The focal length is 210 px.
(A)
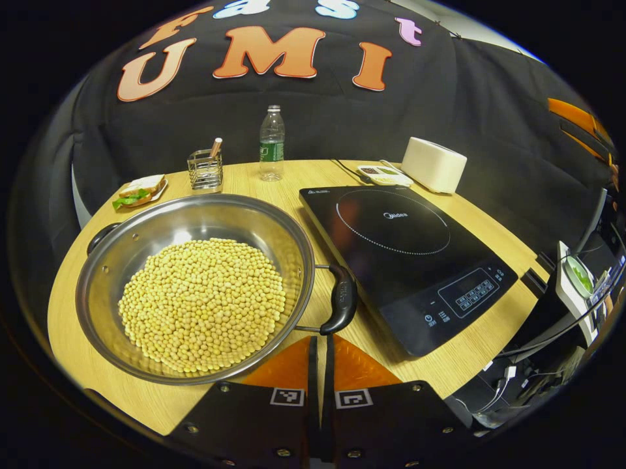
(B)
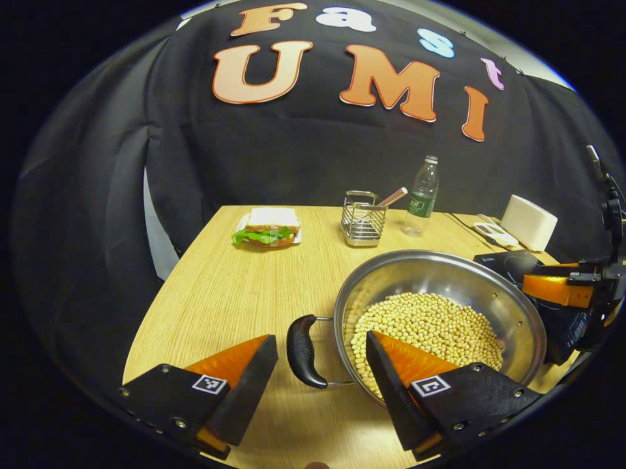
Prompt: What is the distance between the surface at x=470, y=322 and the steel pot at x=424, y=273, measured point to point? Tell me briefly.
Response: Best guess: 118 mm.

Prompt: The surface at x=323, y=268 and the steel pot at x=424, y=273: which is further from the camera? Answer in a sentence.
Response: The surface at x=323, y=268 is the farther one.

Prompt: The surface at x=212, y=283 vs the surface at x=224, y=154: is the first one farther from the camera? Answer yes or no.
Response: No

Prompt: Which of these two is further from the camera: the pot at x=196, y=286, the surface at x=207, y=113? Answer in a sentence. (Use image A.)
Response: The surface at x=207, y=113 is more distant.

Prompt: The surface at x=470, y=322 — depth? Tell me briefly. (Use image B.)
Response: Close to 215 mm.

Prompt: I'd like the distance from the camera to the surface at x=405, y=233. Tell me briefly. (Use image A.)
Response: Roughly 281 mm.

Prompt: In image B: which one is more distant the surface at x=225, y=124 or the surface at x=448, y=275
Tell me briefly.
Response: Probably the surface at x=225, y=124.

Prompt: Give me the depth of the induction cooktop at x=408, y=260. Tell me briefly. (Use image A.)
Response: 235 mm or so.

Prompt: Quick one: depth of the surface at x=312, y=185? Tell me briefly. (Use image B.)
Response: Roughly 704 mm from the viewpoint.

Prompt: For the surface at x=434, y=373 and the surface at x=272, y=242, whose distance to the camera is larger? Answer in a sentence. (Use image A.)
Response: I think the surface at x=272, y=242.

